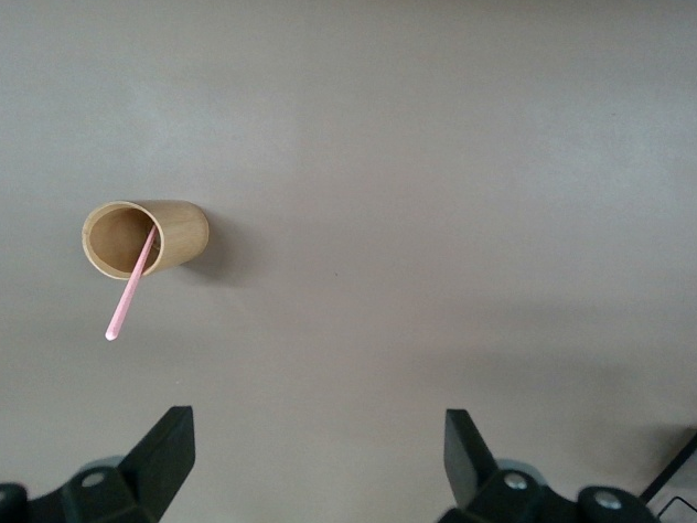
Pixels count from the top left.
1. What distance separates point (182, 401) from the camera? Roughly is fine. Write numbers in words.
fifty-eight centimetres
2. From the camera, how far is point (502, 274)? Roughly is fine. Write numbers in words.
fifty-four centimetres
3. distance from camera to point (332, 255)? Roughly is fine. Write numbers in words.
fifty-four centimetres
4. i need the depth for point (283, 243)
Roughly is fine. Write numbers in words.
fifty-four centimetres
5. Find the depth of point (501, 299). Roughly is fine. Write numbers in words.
fifty-four centimetres
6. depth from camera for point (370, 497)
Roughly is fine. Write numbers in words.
fifty-nine centimetres
